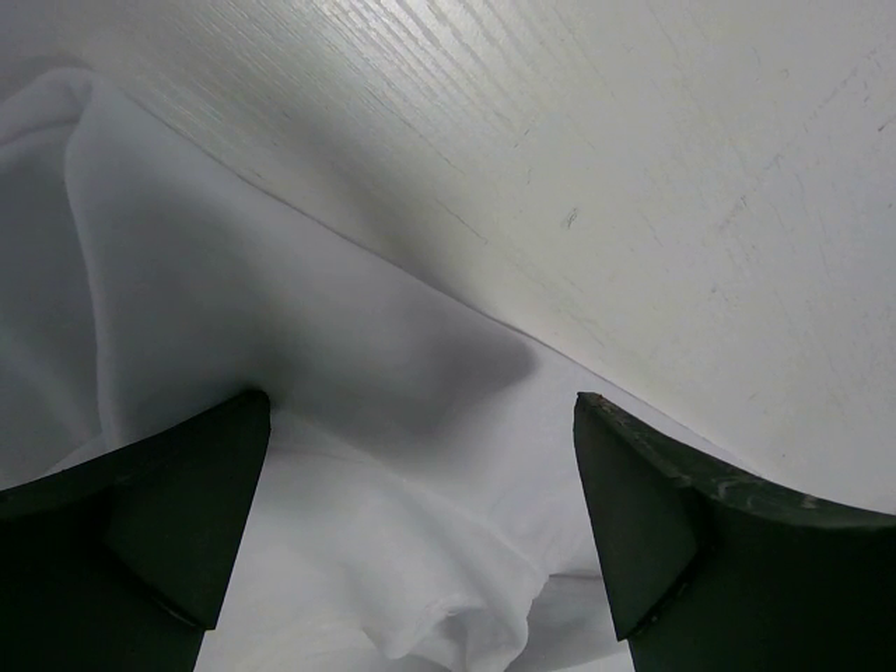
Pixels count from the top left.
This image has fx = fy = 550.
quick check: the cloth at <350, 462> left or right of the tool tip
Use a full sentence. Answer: Relative to the gripper, the cloth at <350, 462> is on the left.
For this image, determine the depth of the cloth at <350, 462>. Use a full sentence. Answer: The range from the camera to the cloth at <350, 462> is 17.6 cm.
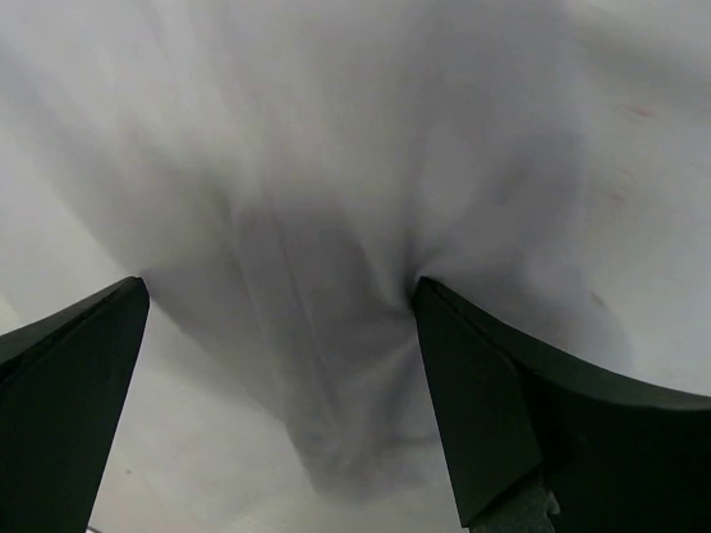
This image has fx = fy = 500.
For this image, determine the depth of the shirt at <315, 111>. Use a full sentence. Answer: The range from the camera to the shirt at <315, 111> is 13.1 cm.
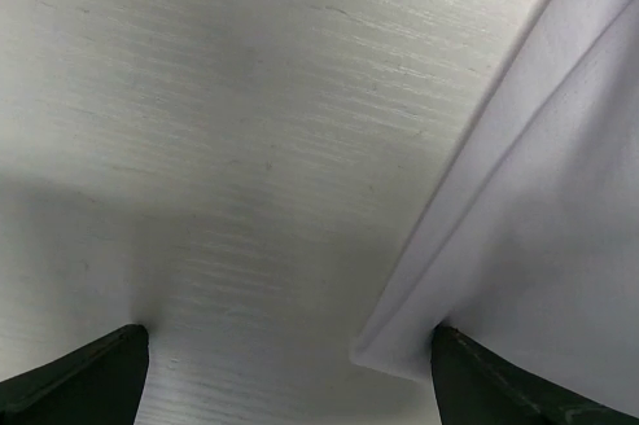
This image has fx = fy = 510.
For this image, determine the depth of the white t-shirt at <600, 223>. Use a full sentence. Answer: The range from the camera to the white t-shirt at <600, 223> is 13.2 cm.
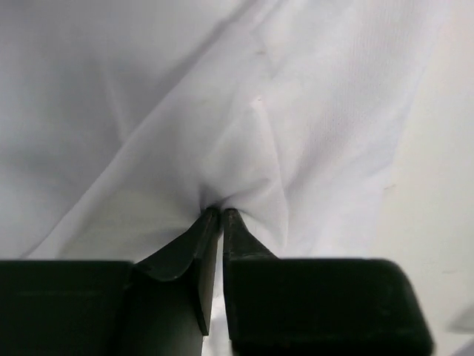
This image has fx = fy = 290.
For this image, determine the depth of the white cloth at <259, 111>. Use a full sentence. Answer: The range from the camera to the white cloth at <259, 111> is 12.8 cm.
